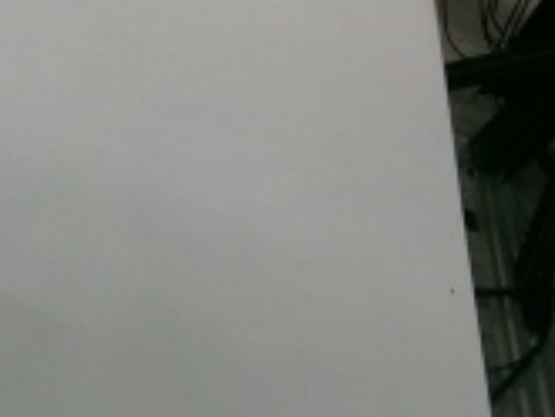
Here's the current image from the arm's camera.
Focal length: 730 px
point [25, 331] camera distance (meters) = 0.189
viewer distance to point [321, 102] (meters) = 0.307
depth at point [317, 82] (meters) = 0.315
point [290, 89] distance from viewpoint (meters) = 0.304
